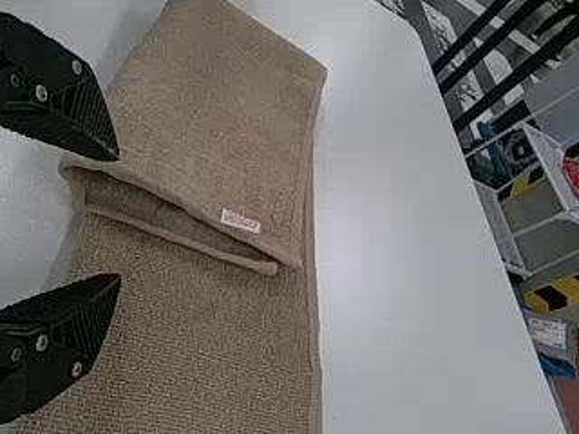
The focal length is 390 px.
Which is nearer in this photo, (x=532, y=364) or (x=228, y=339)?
(x=228, y=339)

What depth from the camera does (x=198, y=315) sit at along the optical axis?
22.6 cm

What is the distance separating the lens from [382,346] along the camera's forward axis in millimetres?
305

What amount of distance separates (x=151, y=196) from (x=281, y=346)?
0.410ft

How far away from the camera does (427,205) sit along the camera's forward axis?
1.467ft

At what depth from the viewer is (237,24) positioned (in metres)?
0.382

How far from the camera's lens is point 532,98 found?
244.5cm

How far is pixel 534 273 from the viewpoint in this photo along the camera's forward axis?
2.073 metres

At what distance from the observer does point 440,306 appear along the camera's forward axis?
1.201 ft

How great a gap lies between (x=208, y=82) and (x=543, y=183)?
7.628 feet

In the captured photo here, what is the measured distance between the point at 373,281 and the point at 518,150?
250.8 centimetres

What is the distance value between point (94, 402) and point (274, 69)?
0.319 m

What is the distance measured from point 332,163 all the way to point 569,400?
83.59 inches

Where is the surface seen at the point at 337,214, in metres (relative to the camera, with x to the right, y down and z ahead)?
(0.042, -0.002, 0.358)

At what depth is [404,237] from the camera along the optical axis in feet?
1.286

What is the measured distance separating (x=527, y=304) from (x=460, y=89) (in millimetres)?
1935

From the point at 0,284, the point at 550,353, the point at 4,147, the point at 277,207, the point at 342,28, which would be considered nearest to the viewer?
the point at 0,284

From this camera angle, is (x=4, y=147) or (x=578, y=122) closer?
(x=4, y=147)

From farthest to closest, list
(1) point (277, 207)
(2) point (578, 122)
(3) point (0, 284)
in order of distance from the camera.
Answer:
(2) point (578, 122) → (1) point (277, 207) → (3) point (0, 284)

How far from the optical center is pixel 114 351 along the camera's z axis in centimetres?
19.4

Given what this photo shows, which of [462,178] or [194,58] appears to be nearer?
[194,58]

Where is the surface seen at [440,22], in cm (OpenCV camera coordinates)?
(158.8, -206.2, 426.0)

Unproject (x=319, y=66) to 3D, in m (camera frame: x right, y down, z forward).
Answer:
(0.031, -0.162, 0.423)
